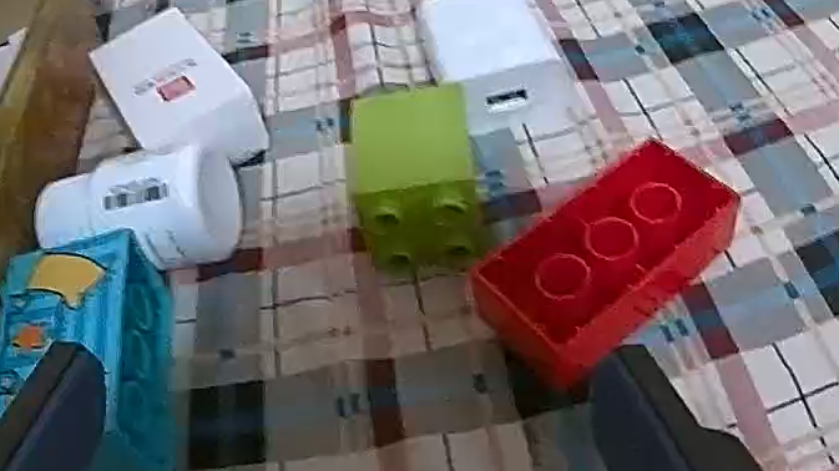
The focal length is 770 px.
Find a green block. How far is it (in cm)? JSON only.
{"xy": [418, 176], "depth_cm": 19.0}
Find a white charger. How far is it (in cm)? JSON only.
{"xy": [493, 57], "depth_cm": 23.2}
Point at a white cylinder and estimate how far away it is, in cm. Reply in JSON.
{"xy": [143, 207], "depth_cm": 20.2}
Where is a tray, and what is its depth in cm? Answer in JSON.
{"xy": [0, 138], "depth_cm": 21.7}
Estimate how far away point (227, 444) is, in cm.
17.9
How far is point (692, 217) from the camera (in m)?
0.173
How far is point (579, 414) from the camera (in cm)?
16.2
